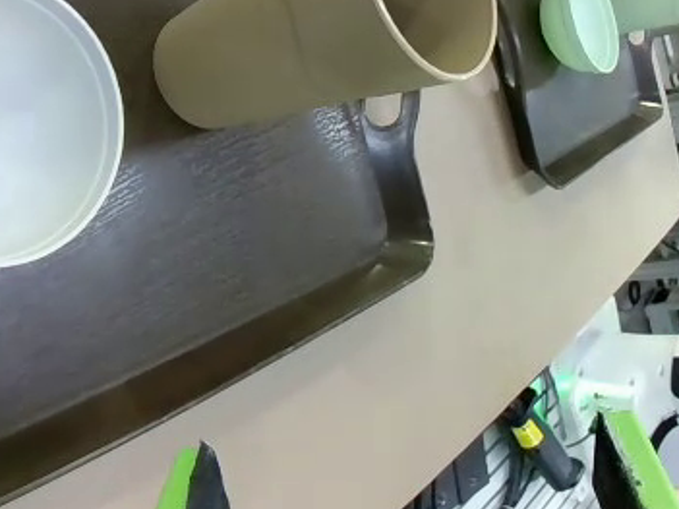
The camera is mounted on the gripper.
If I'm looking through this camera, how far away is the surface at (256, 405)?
Close to 43.2 centimeters.
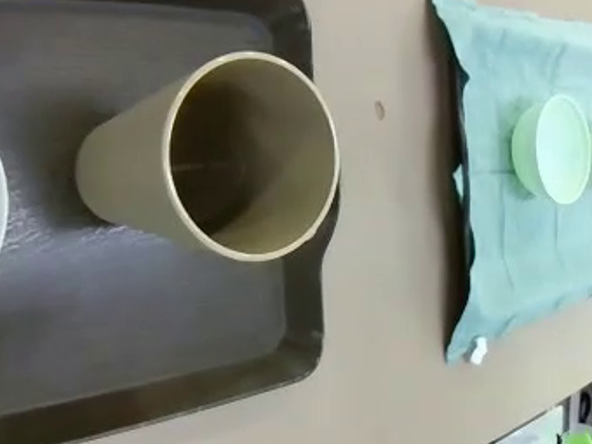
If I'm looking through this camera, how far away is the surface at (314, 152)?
Close to 30.4 centimeters.
